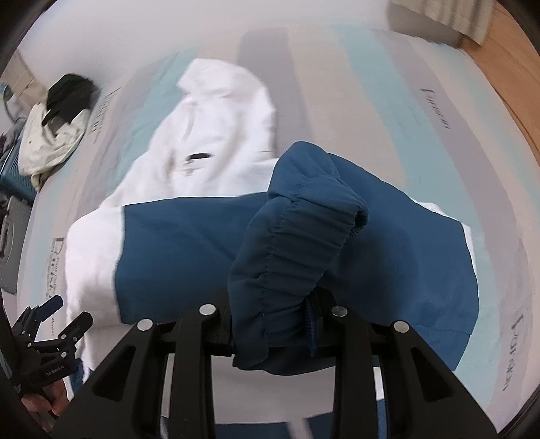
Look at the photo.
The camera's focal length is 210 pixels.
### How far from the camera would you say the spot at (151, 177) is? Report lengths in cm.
About 29.7 centimetres.

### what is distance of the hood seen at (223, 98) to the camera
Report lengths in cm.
About 32.9 centimetres.

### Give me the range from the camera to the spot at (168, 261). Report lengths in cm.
About 22.0 centimetres.

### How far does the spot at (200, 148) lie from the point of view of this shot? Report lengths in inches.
About 12.8 inches.

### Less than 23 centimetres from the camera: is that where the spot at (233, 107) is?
Nope.

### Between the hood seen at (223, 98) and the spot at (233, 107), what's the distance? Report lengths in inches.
About 1.3 inches.

